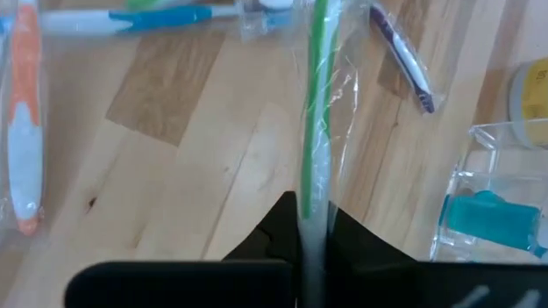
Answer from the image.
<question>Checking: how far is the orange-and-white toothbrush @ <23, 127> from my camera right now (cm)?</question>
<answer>14.5</answer>
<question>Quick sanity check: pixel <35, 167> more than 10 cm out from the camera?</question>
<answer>Yes</answer>
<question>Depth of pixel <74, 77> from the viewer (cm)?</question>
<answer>16.5</answer>
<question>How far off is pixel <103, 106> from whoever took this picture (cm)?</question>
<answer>17.1</answer>
